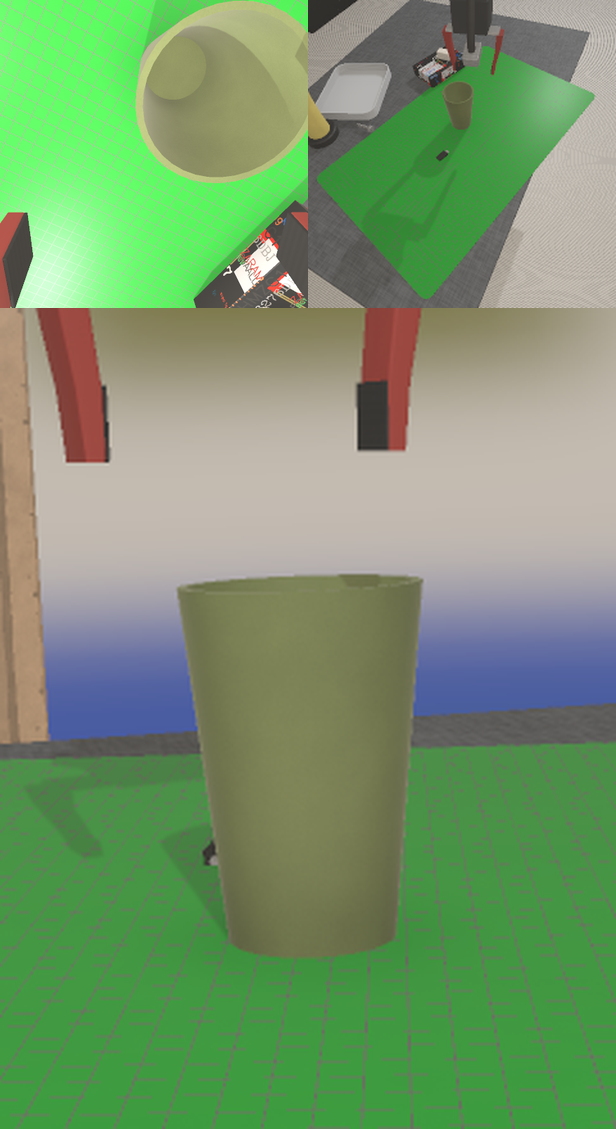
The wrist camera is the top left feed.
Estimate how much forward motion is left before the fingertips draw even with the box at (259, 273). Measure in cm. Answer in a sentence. Along the tool axis, the box at (259, 273) sits beyond the tool tip by 11.6 cm.
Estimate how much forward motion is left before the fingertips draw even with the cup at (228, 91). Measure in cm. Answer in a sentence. Along the tool axis, the cup at (228, 91) sits beyond the tool tip by 10.5 cm.
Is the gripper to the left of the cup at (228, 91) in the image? Yes
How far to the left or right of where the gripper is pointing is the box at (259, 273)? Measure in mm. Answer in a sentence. The left-right offset of the box at (259, 273) with respect to the end effector is 114 mm to the right.
